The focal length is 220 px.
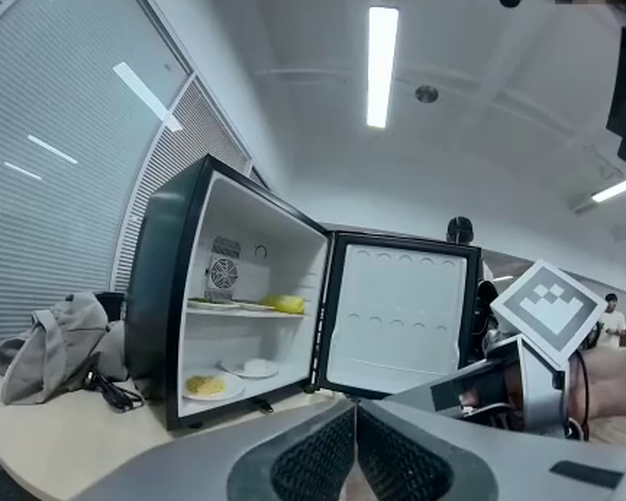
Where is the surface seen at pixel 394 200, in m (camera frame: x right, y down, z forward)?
(1.155, -0.751, 3.027)

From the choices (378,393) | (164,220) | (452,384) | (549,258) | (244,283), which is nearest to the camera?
(452,384)

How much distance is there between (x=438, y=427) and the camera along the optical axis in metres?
0.06

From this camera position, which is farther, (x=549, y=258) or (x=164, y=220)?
(x=549, y=258)

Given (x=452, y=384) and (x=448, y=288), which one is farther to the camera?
(x=448, y=288)

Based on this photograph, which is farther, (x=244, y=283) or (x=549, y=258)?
(x=549, y=258)

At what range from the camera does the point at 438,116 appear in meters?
2.54

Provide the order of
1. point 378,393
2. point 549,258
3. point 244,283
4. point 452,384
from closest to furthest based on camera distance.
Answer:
point 452,384 < point 378,393 < point 244,283 < point 549,258

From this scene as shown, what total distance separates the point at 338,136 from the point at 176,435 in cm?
385.6

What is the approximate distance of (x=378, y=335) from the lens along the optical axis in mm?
527

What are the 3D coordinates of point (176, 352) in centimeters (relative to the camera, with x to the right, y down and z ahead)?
(-22.1, 15.0, 30.1)

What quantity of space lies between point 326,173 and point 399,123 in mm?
1301

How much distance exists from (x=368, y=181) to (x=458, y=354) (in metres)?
3.09

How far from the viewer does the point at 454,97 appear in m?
2.21

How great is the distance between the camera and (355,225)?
123.39 inches

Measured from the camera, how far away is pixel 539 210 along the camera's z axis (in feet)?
7.72

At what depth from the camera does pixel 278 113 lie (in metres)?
2.85

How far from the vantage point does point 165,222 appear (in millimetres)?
393

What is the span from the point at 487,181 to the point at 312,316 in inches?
139.48

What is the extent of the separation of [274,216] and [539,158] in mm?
4139

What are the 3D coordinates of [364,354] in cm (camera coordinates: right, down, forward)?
(13.2, 27.3, 52.3)

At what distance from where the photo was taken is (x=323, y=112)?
301.3 cm

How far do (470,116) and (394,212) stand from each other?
1717mm
